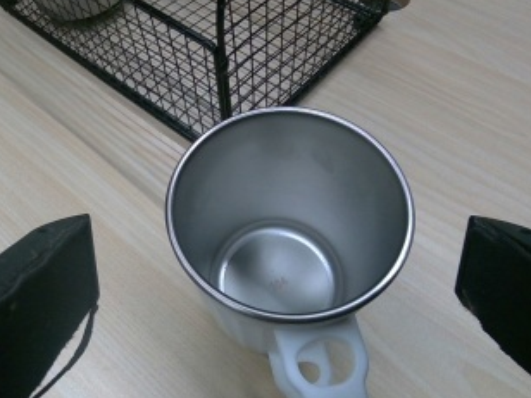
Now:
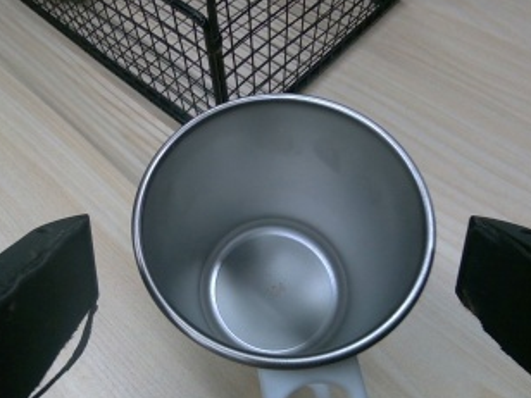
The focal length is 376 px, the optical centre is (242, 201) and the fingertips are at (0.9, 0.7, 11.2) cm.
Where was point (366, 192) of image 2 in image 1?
[357, 187]
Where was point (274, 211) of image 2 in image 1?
[276, 213]
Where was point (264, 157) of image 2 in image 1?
[269, 163]
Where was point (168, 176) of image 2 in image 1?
[190, 177]
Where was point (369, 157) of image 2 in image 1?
[359, 161]
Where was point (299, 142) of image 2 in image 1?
[299, 148]
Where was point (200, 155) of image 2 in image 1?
[216, 162]
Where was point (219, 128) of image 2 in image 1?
[233, 137]
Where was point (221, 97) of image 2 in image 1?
[226, 112]
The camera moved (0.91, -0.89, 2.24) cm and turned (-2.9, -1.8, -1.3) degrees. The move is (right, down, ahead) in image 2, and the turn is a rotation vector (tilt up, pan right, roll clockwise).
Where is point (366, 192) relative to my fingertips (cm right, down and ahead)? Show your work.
Match in image 1: (357, 187)
Lens distortion: small
With the camera's turn undone = (357, 187) rotated by (2.9, 1.8, 1.3) degrees = (371, 170)
Disparity in y = 170 - 192 = -22 px
Pixels from centre = 170 - 201 = -31 px
Depth = (focal length · move down - pixels from centre · move ahead) / disparity = (376 · (-0.89) - (-31) · 2.24) / (-22) = (-334.64 - (-69.44)) / (-22) = -265.2 / (-22) = 12.1 cm
Right of the camera = (x - centre x) · depth / focal length = (366 - 242) · 12.1 / 376 = 4.0 cm
Down from the camera = (y - centre y) · depth / focal length = (192 - 201) · 12.1 / 376 = -0.3 cm
Offset = (right, down, depth) - fingertips = (4.0, -0.3, 12.1) - (0.9, 0.7, 11.2) = (3.1, -1.0, 0.9) cm
Between the fingers? maybe
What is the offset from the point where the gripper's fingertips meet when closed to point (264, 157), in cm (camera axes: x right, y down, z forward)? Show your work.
Match in image 1: (269, 163)
Lens distortion: small
With the camera's turn undone = (269, 163) rotated by (2.9, 1.8, 1.3) degrees = (282, 144)
Disparity in x = 282 - 264 = 18 px
Pixels from centre = 282 - 242 = 40 px
Depth = (focal length · move right - pixels from centre · move ahead) / disparity = (376 · 0.91 - 40 · 2.24) / 18 = (342.16 - 89.6) / 18 = 252.56 / 18 = 14.0 cm
Right of the camera = (x - centre x) · depth / focal length = (264 - 242) · 14.0 / 376 = 0.8 cm
Down from the camera = (y - centre y) · depth / focal length = (157 - 201) · 14.0 / 376 = -1.6 cm
Offset = (right, down, depth) - fingertips = (0.8, -1.6, 14.0) - (0.9, 0.7, 11.2) = (-0.1, -2.3, 2.8) cm
Between the fingers? no
